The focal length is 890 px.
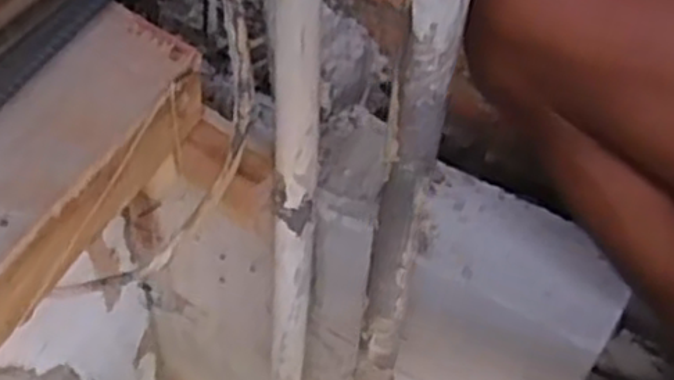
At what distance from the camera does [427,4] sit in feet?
1.180

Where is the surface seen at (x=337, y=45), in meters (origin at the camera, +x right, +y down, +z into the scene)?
(-0.001, -0.131, 0.834)

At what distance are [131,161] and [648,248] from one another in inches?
14.77

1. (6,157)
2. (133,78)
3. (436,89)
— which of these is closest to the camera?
(436,89)

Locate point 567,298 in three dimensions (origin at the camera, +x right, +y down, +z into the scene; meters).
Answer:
(0.175, 0.084, 0.687)

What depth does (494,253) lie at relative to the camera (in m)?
0.713

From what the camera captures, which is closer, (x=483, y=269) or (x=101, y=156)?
(x=101, y=156)

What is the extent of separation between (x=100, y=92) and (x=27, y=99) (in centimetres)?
5.1

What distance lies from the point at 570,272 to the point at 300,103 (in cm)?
25.2

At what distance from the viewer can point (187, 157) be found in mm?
707

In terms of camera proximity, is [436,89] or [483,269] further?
[483,269]

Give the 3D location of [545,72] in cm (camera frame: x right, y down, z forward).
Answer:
(14.0, -7.8, 62.3)

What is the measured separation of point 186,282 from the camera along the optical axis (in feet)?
3.286

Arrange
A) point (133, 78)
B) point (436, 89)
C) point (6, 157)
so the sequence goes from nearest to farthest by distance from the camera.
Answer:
point (436, 89), point (6, 157), point (133, 78)

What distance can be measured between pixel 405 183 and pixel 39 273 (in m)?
0.292

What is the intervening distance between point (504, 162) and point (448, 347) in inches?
8.38

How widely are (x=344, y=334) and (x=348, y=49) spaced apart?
27.5cm

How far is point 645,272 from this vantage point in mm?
661

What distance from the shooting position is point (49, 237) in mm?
593

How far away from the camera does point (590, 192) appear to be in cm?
65.4

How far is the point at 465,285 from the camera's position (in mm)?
698

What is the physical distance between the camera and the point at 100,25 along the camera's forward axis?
0.676m
